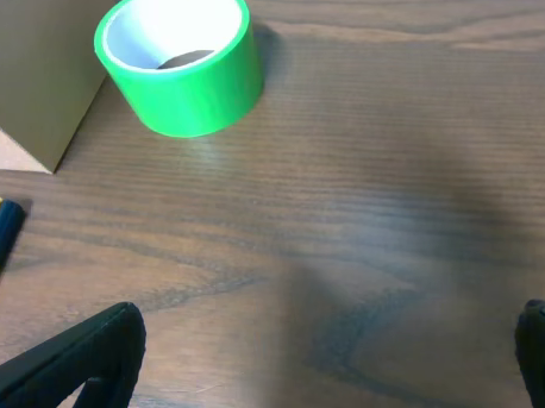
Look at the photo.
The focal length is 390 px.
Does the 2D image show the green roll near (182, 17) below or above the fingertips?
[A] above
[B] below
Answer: [A]
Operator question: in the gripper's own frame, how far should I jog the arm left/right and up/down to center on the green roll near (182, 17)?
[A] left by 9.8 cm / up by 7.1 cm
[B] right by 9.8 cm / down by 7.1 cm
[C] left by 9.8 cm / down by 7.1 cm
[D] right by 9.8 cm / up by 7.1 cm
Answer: [A]
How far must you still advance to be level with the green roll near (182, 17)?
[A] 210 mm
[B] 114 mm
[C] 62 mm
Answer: [A]
